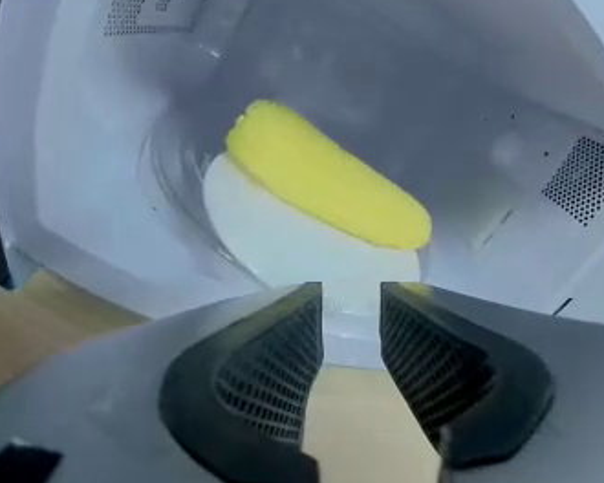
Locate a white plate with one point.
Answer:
(258, 229)

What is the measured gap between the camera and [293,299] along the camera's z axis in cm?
10.2

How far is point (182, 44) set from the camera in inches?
7.18

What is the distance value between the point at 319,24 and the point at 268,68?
0.245ft

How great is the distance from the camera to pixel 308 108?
0.915ft

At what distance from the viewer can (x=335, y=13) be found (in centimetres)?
22.2

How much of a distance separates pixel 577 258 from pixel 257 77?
0.321 m

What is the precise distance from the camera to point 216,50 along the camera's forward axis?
8.98 inches

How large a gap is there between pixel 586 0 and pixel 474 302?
0.119 metres

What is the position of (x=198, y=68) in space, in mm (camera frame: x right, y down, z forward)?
(-104, -154, 221)

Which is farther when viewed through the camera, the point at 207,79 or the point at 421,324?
the point at 207,79

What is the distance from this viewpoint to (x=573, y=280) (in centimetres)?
13.0

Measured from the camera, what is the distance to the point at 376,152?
301 millimetres

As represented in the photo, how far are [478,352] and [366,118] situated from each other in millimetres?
280

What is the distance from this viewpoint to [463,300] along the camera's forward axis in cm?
8.3

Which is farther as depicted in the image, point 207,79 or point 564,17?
point 207,79

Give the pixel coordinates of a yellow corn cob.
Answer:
(328, 174)

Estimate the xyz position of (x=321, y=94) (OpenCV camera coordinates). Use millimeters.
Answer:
(18, -159, 272)
